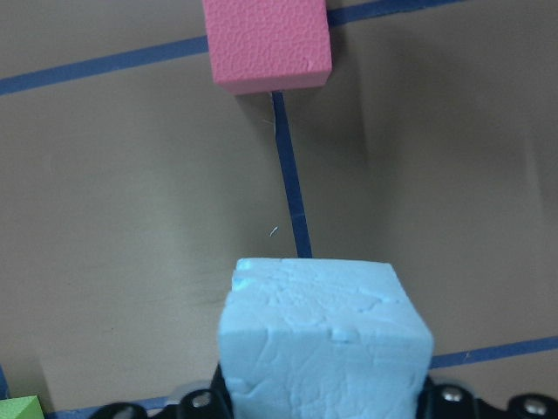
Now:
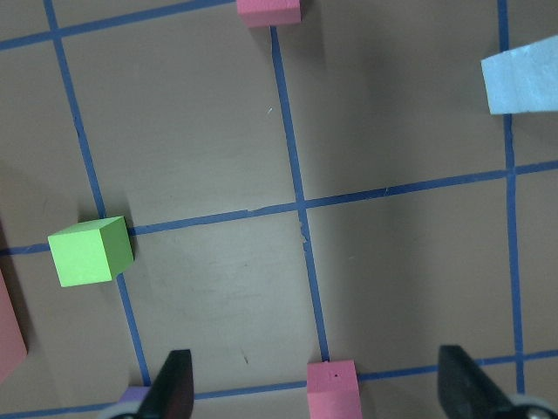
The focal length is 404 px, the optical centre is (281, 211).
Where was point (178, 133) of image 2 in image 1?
[120, 267]
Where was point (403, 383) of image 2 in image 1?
out of view
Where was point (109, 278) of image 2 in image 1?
out of view
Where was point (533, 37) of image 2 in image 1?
out of view
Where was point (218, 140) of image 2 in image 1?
[187, 277]
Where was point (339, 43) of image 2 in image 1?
[392, 119]
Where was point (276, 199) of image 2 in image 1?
hidden
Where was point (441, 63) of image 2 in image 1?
out of view
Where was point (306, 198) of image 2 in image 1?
hidden
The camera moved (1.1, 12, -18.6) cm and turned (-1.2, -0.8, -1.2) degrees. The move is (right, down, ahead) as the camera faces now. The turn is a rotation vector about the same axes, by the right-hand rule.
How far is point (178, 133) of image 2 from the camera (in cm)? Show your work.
Match in image 1: (120, 267)
Lens distortion: small
With the camera's turn undone = (120, 267) rotated by (1.2, 0.8, 1.2) degrees = (126, 255)
Disparity in y = 255 - 133 = 122 px
Pixels from centre = 255 - 211 = 44 px
Depth = (focal length * move down - pixels from centre * move ahead) / disparity = (404 * 12 - 44 * (-18.6)) / 122 = (4848 - (-818.4)) / 122 = 5666.4 / 122 = 46.4 cm
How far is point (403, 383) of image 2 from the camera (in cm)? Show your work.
Match in image 1: out of view, so can't triangulate
Depth: about 51.8 cm
